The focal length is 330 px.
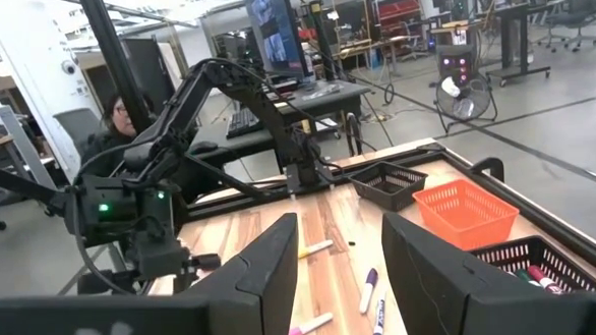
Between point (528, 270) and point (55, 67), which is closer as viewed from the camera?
point (528, 270)

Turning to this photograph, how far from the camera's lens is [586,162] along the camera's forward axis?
2191mm

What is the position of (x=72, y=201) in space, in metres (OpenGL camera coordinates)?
(-0.284, -0.042, -0.423)

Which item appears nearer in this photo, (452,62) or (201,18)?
(452,62)

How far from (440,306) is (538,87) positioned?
16.077 ft

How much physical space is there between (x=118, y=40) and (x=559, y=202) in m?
2.31

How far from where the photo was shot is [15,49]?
336.7 cm

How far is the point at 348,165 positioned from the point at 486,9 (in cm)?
421.7

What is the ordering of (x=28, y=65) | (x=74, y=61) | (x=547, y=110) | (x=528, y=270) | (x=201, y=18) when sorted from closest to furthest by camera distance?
(x=528, y=270) < (x=547, y=110) < (x=28, y=65) < (x=74, y=61) < (x=201, y=18)

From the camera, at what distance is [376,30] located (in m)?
4.50

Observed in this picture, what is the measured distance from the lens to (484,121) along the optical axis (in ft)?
10.86

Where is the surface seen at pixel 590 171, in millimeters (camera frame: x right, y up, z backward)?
(1913, -27, -2082)

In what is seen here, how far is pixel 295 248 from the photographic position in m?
0.09

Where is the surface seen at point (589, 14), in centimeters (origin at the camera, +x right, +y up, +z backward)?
(374.6, 196.1, -409.3)

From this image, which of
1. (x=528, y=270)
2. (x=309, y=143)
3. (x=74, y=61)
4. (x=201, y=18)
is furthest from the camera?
(x=201, y=18)

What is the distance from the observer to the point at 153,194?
48.6 cm

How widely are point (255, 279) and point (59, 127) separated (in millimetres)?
4399

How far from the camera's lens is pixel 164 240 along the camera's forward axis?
0.48m

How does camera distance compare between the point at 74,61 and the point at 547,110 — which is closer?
the point at 547,110

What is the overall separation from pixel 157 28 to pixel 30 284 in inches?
134.04

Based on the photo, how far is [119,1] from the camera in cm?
430.8

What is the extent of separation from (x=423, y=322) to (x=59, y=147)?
4.38m

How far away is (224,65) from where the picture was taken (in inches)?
23.73
